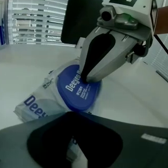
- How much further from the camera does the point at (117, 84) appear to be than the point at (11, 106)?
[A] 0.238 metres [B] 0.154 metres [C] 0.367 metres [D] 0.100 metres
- [B] 0.154 metres
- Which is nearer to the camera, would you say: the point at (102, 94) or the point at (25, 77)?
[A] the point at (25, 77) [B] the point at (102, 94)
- [A] the point at (25, 77)
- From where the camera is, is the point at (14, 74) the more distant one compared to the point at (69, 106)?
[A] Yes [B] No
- [A] Yes
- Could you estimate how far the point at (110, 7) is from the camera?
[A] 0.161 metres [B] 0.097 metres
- [B] 0.097 metres
